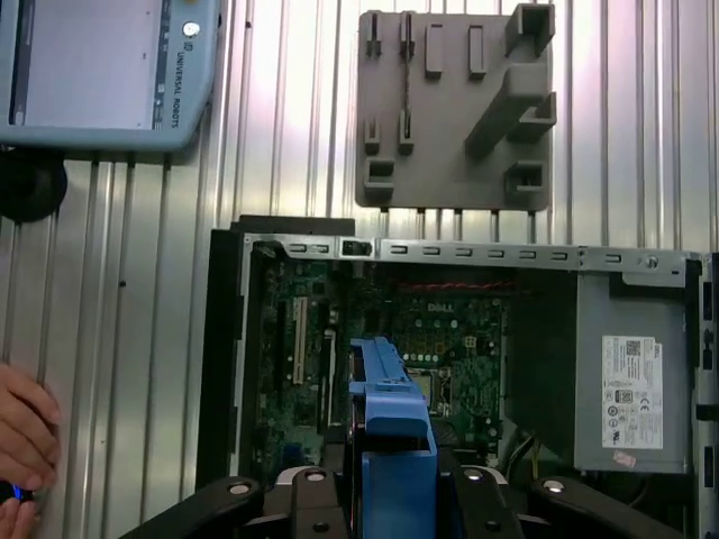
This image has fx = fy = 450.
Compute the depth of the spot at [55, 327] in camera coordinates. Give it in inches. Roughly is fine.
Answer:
Roughly 19 inches from the viewpoint.
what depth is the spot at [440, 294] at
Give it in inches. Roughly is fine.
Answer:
Roughly 18 inches.
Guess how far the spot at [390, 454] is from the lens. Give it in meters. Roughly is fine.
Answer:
About 0.13 meters.
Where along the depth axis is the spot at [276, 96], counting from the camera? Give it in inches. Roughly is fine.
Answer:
About 19 inches from the camera.
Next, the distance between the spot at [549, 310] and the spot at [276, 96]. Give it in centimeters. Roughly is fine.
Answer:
It's about 36 centimeters.
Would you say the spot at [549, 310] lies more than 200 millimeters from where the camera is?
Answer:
yes
